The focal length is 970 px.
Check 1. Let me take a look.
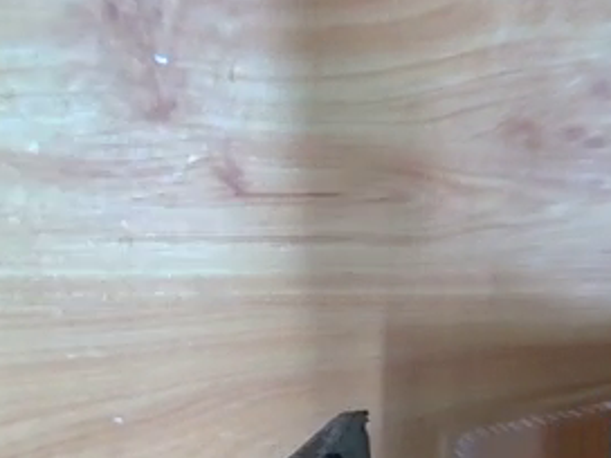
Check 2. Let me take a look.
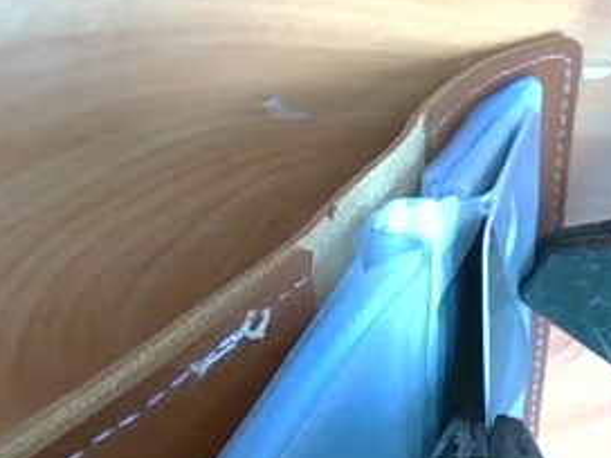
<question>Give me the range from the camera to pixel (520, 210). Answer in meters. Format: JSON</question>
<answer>{"value_m": 0.165}</answer>
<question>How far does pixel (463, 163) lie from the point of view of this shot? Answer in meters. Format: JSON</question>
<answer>{"value_m": 0.151}</answer>
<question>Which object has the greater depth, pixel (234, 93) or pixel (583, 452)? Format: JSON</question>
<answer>{"value": "pixel (583, 452)"}</answer>
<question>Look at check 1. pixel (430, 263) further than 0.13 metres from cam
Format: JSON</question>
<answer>{"value": true}</answer>
